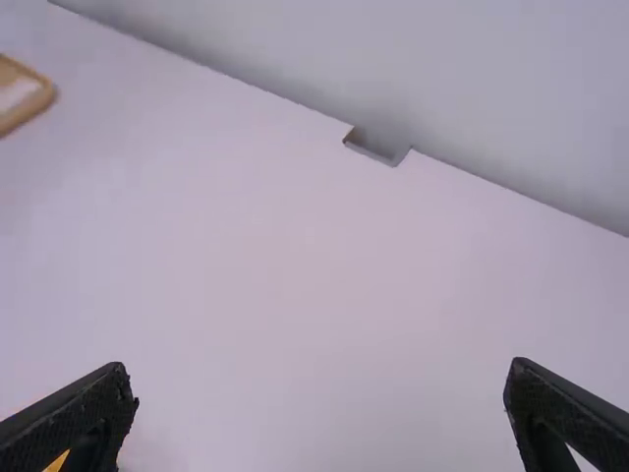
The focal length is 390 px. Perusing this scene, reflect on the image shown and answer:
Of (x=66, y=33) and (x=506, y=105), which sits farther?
(x=66, y=33)

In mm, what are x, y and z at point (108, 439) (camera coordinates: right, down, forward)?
(-46, 45, 86)

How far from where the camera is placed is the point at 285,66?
440mm

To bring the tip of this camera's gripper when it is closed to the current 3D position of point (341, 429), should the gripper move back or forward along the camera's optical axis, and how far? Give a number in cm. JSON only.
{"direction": "forward", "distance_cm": 15.5}

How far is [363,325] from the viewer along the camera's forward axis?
288mm

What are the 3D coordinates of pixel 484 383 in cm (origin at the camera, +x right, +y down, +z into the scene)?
(11.5, 9.7, 26.1)

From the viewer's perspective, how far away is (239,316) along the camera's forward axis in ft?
0.971

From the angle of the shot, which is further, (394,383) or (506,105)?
(506,105)

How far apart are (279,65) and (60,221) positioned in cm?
28.3

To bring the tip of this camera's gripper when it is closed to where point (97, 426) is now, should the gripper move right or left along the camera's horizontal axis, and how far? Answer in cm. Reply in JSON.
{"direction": "left", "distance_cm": 4.7}

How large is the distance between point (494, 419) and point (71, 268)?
1.138 feet

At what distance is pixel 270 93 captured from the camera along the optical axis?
1.467ft

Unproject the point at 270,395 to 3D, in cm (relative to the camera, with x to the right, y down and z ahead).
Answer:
(-3.1, 10.6, 26.3)

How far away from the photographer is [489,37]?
296 mm

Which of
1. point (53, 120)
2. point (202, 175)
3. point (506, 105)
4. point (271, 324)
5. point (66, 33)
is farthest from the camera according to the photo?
point (66, 33)

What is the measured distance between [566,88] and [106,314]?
395 millimetres

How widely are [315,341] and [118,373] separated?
0.203 meters

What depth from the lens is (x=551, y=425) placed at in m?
0.076

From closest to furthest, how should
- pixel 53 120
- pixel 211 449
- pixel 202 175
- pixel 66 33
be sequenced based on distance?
pixel 211 449 < pixel 202 175 < pixel 53 120 < pixel 66 33

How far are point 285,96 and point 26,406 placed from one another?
393mm

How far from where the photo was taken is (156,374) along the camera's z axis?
27.4 cm

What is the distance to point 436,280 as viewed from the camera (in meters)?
0.305

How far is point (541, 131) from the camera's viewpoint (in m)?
0.323

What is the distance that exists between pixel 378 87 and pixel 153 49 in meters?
0.322

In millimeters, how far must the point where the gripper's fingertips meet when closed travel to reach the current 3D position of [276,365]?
190

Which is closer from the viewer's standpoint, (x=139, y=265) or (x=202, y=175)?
(x=139, y=265)

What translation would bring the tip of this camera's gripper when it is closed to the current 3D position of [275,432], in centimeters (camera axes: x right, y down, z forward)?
(-2.7, 9.0, 15.6)
